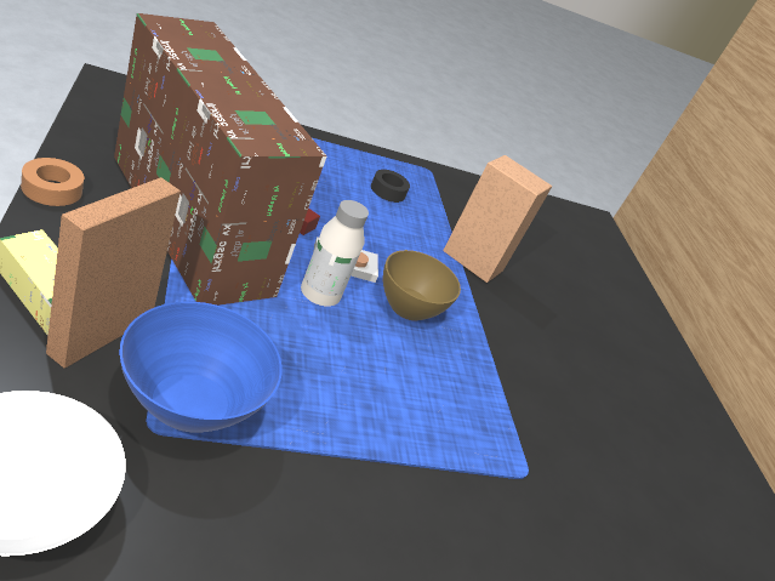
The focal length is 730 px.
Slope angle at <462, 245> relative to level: 90 degrees
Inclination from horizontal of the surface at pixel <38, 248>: 0 degrees
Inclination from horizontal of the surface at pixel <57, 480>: 0 degrees
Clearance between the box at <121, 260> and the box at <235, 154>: 5 centimeters
